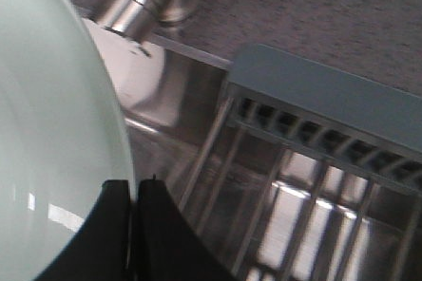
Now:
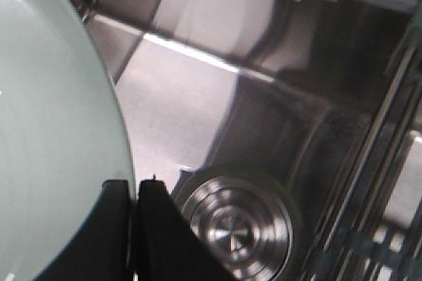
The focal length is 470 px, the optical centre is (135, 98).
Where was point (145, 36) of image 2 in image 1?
hidden
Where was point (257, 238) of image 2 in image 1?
hidden
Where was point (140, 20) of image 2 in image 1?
hidden
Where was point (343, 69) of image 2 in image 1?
[187, 115]
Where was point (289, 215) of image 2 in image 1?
hidden
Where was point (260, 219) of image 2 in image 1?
hidden
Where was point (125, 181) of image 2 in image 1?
on the gripper
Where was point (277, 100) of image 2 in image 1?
[138, 141]
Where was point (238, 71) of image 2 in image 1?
hidden
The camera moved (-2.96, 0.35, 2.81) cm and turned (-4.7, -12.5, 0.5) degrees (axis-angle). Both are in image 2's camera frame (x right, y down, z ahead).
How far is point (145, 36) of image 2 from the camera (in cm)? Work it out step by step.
Match in image 1: hidden, so can't triangulate
Depth: about 57.8 cm
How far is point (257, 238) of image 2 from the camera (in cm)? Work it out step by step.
Match in image 1: hidden, so can't triangulate
Depth: about 47.3 cm
